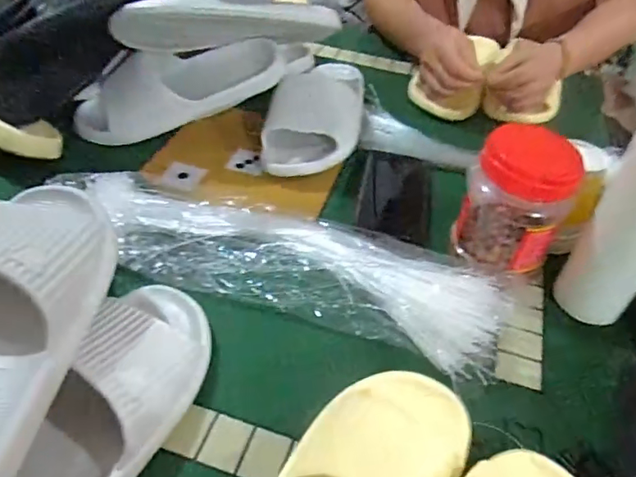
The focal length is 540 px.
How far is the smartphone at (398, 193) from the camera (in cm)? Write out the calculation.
Edges: (397, 155), (397, 238)
Actual size across the view ~ 9.4 cm
Size in pixels = 238 - 155 = 83 px
Distance from the camera = focal length * actual size / size in pixels = 540 * 9.4 / 83 = 61.2 cm
